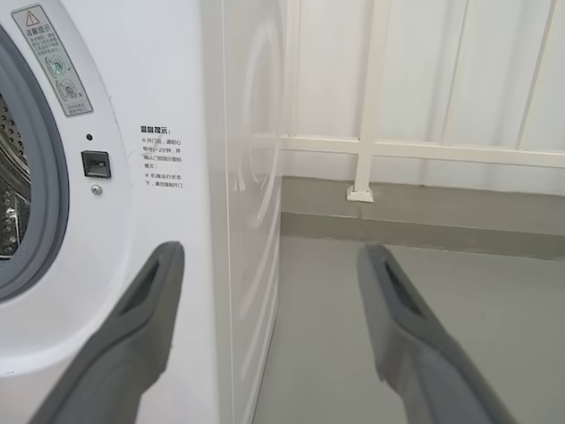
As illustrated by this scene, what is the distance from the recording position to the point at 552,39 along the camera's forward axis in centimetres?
105.1

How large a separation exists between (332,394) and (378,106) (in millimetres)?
763

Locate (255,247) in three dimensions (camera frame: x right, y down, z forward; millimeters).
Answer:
(-33, 43, 529)

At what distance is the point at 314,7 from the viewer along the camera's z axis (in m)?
1.080

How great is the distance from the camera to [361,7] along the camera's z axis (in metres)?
1.067

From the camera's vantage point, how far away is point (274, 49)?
0.526m

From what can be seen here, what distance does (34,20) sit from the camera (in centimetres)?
29.1

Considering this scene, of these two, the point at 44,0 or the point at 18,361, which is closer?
the point at 44,0

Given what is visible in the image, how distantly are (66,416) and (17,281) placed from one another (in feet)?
1.351

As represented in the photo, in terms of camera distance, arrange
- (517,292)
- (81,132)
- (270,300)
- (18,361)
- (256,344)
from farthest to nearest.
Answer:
1. (517,292)
2. (270,300)
3. (256,344)
4. (18,361)
5. (81,132)

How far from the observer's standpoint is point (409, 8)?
1077 millimetres

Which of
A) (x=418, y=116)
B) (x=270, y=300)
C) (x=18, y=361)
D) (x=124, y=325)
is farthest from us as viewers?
(x=418, y=116)

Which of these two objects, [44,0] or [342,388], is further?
[342,388]

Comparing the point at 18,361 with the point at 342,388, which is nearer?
the point at 18,361

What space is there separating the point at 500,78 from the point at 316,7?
506 mm

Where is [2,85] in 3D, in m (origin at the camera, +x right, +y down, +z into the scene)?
(-0.214, -0.096, 0.314)

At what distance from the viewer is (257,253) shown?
1.845 ft

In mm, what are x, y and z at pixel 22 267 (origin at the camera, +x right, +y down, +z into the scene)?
(-240, 52, 392)

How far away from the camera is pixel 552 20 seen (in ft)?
3.332

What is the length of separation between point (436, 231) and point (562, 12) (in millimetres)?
613

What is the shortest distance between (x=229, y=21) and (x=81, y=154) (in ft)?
0.505

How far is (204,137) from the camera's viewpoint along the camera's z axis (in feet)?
0.991

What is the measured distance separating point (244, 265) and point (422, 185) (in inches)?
39.56
